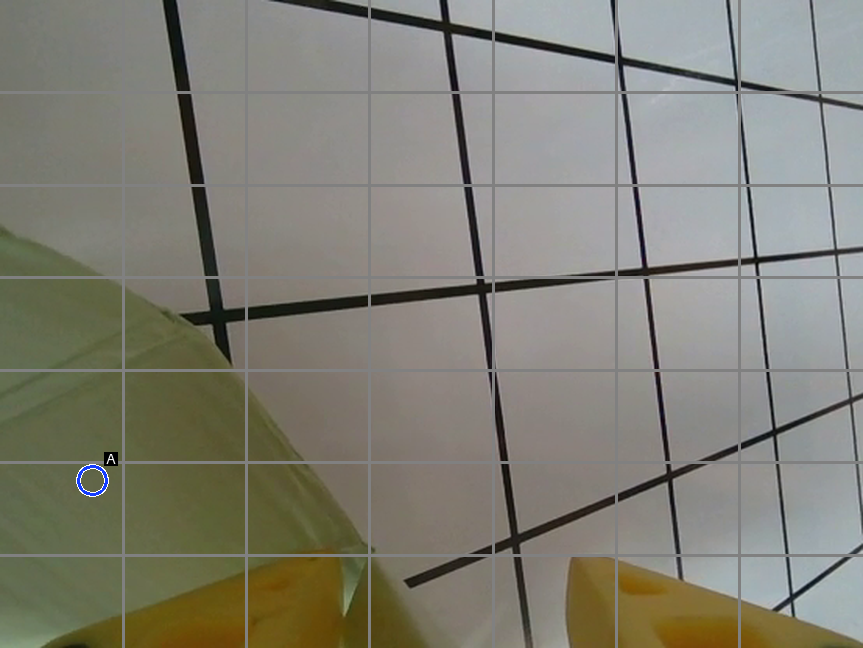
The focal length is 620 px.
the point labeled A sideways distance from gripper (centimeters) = left: 8.9
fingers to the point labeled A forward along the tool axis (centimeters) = 5.3
